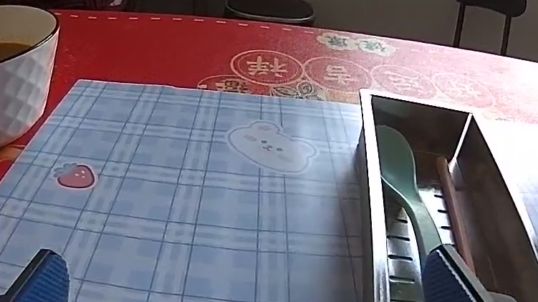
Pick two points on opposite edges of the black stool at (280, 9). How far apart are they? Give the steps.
Actual span ≈ 22.7 cm
Opposite edges: (226, 3), (313, 13)
Span in pixels = √((313 - 226)² + (13 - 3)²) = 88 px
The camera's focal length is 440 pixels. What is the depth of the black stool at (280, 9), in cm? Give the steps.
Depth = focal length · actual span / span in pixels = 440 · 22.7 / 88 = 113.5 cm
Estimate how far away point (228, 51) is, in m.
0.469
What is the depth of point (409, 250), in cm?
23.4
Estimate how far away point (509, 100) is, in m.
0.429
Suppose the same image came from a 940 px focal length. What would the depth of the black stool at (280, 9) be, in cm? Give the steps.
Depth = focal length · actual span / span in pixels = 940 · 22.7 / 88 = 242.5 cm
